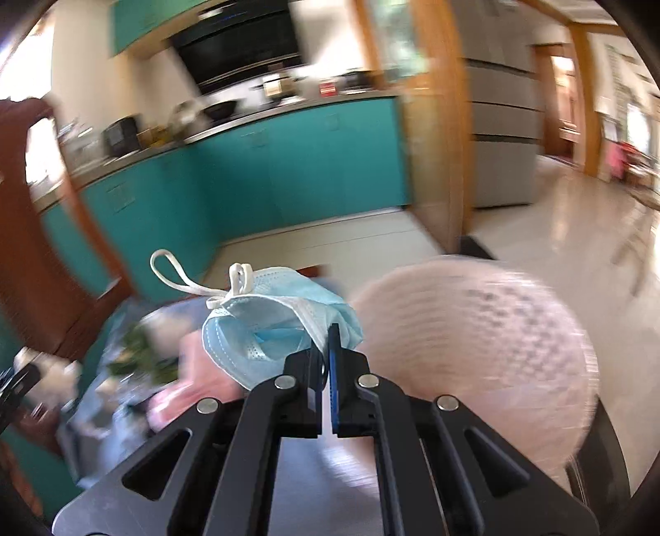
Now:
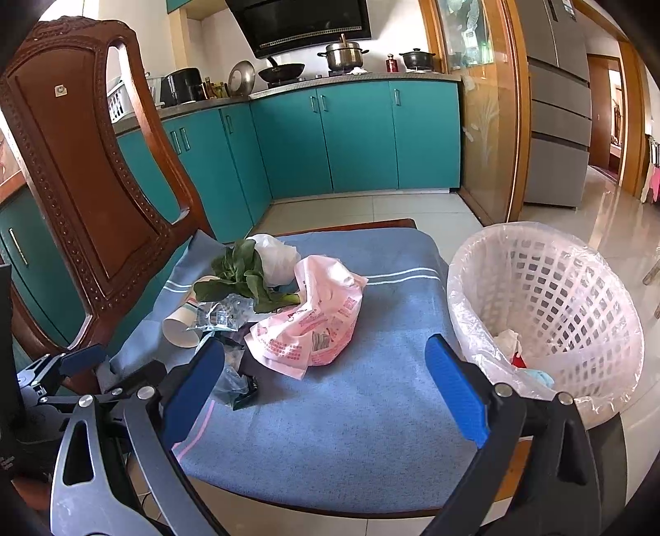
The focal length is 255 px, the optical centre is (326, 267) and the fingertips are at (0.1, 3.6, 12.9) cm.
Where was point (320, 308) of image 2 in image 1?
[198, 383]
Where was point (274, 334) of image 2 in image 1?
[164, 406]
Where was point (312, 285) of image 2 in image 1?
[191, 361]
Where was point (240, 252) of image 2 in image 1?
[136, 332]
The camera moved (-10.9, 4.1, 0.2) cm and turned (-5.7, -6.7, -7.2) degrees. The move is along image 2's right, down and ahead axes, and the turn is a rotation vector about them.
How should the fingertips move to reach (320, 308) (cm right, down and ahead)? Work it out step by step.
In image 1: (198, 383)
Lens distortion: too large to triangulate
Estimated depth ≈ 22.8 cm
Right of the camera = (x - centre x) × depth / focal length = (320 - 326) × 22.8 / 255 = -0.5 cm
Down from the camera = (y - centre y) × depth / focal length = (308 - 267) × 22.8 / 255 = 3.7 cm
Offset = (right, down, depth) - fingertips = (-0.5, 3.7, 22.8) - (0.1, 3.6, 12.9) = (-0.6, 0.1, 9.9) cm
Would the fingertips close on that exact spot? no
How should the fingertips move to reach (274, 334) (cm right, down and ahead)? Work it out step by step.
In image 1: (164, 406)
Lens distortion: too large to triangulate
Estimated depth ≈ 20.9 cm
Right of the camera ≈ -4.5 cm
Down from the camera ≈ 5.7 cm
Offset = (right, down, depth) - fingertips = (-4.5, 5.7, 20.9) - (0.1, 3.6, 12.9) = (-4.6, 2.1, 8.0) cm
Would the fingertips close on that exact spot? no
